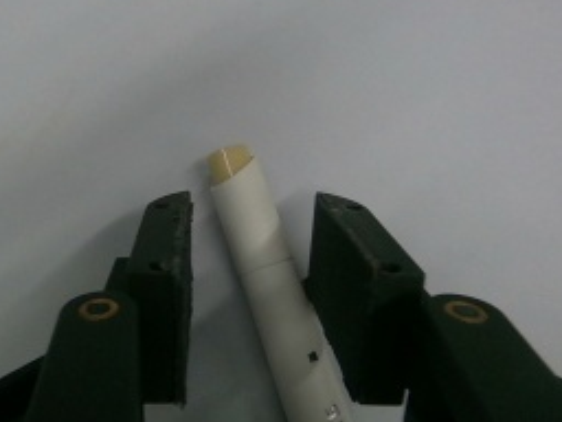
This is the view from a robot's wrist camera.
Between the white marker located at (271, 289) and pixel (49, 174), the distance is 6 cm.
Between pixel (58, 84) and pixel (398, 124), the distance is 9 cm.
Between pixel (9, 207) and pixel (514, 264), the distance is 12 cm.
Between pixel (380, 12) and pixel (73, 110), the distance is 9 cm.
